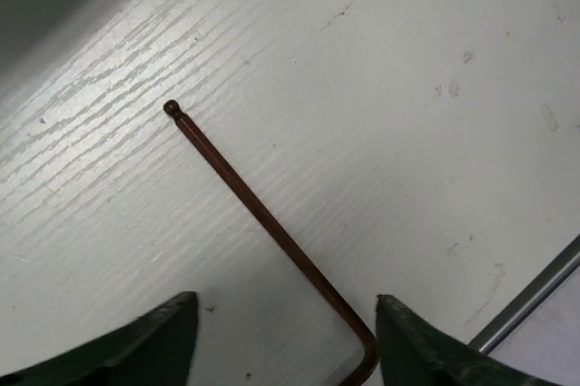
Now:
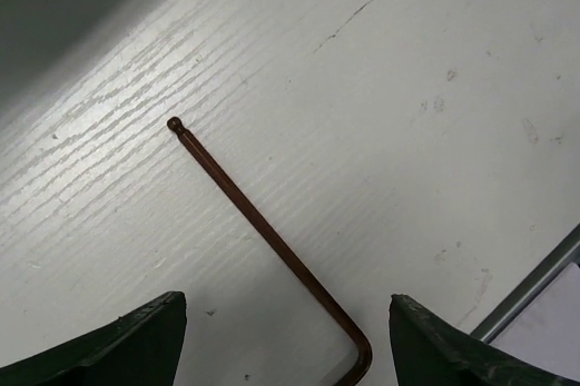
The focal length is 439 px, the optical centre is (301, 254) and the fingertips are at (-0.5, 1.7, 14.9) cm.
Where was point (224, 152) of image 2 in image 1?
[224, 139]
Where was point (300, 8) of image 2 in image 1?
out of view
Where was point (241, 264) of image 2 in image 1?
[242, 257]
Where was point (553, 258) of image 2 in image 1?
[569, 253]
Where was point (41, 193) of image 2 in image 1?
[29, 181]
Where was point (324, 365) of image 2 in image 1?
[329, 364]
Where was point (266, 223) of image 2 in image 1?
[269, 215]
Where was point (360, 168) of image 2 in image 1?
[369, 156]
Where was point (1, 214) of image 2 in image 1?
out of view
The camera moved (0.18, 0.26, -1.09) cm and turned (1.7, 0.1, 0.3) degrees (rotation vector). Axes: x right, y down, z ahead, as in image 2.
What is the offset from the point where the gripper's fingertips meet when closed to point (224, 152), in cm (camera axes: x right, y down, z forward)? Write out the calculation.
In image 1: (224, 139)
Lens distortion: small
With the camera's turn undone = (224, 139) rotated by (-1.7, -0.1, -0.3) degrees = (223, 153)
Disparity in x = 223 - 224 = -1 px, too small to triangulate
Depth by eye ≈ 18.7 cm
Right of the camera = (x - centre x) * depth / focal length = (224 - 301) * 18.7 / 439 = -3.3 cm
Down from the camera = (y - centre y) * depth / focal length = (152 - 254) * 18.7 / 439 = -4.3 cm
From the fingertips = (right, down, depth) - fingertips = (-3.3, -4.3, 18.7) - (-0.5, 1.7, 14.9) = (-2.8, -6.0, 3.8) cm
Between the fingers? no
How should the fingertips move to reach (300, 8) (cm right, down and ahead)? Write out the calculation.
In image 1: out of view, so can't triangulate
Depth by eye ≈ 18.7 cm
Right of the camera = (x - centre x) * depth / focal length = (300 - 301) * 18.7 / 439 = 0.0 cm
Down from the camera = (y - centre y) * depth / focal length = (8 - 254) * 18.7 / 439 = -10.5 cm
From the fingertips = (right, down, depth) - fingertips = (0.0, -10.5, 18.7) - (-0.5, 1.7, 14.9) = (0.5, -12.2, 3.8) cm
Between the fingers? no
